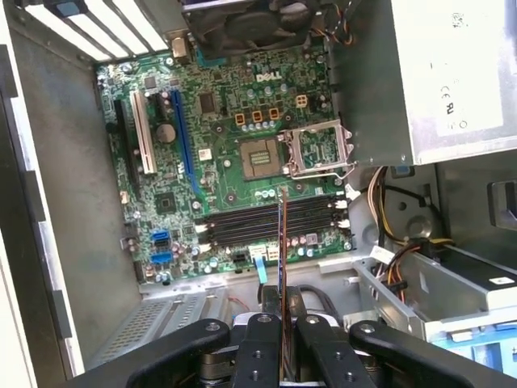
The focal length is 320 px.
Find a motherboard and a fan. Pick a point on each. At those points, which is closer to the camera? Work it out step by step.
Motherboard: pixel (207, 141), depth: about 34.4 cm
Fan: pixel (227, 28), depth: about 23.3 cm
Depths: 23.3 < 34.4
Closer: fan
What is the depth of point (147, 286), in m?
0.364
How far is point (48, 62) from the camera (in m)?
0.267
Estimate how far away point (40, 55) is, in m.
0.258
